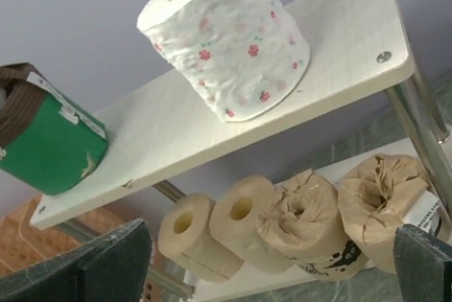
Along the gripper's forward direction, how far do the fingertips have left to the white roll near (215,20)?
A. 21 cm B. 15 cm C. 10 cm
A

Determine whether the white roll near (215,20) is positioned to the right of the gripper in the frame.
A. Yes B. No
B

